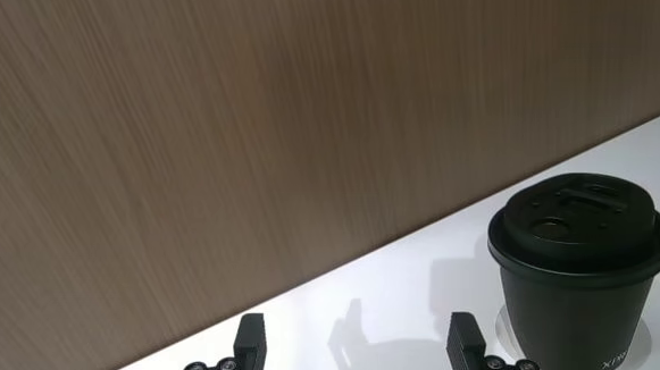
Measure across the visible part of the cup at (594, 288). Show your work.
Physical size ≈ 11.5 cm
Endpoints: (561, 175), (617, 366)
Size in the image = √((617 - 561)² + (366 - 175)²) = 199 px
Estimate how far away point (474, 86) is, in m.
0.426
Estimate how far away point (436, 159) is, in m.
0.440
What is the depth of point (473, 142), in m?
0.453
